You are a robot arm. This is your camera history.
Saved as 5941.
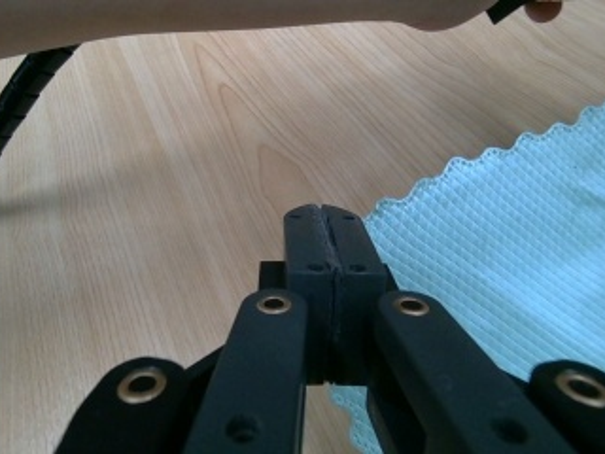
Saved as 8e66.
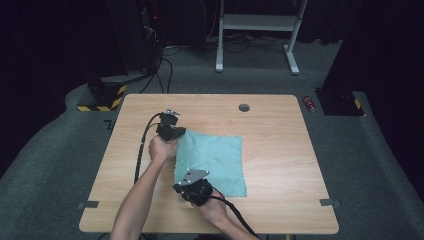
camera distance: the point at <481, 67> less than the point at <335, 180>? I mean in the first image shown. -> No.
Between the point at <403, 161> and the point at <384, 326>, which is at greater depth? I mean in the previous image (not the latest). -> point at <403, 161>
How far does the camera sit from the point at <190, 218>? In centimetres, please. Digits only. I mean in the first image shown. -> 18.7
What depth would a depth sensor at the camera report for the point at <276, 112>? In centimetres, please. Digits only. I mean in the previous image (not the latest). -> 22.8
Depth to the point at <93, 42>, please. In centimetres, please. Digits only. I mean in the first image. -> 27.2
